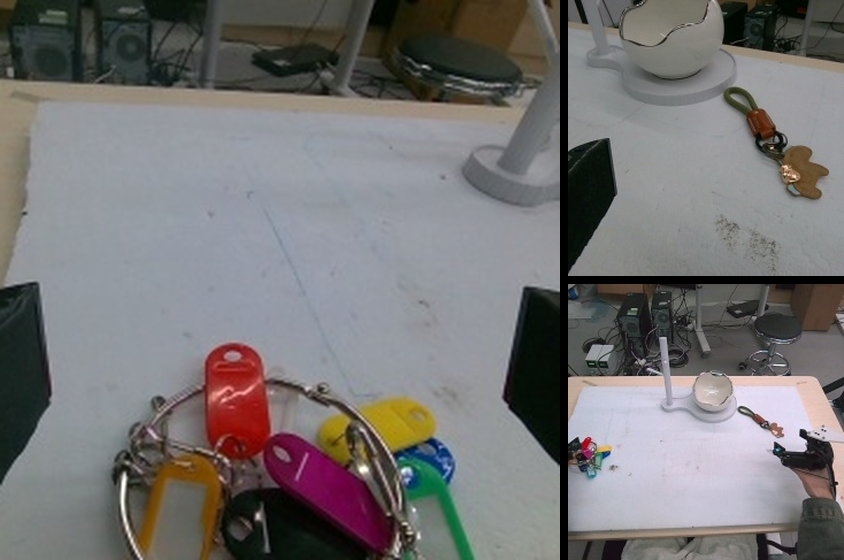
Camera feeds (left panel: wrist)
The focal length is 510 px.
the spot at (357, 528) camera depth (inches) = 5.8
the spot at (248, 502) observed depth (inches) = 6.0
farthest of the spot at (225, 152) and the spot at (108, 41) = spot at (108, 41)
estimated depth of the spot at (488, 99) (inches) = 49.6
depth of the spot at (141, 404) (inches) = 7.3
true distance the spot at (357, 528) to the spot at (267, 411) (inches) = 1.9
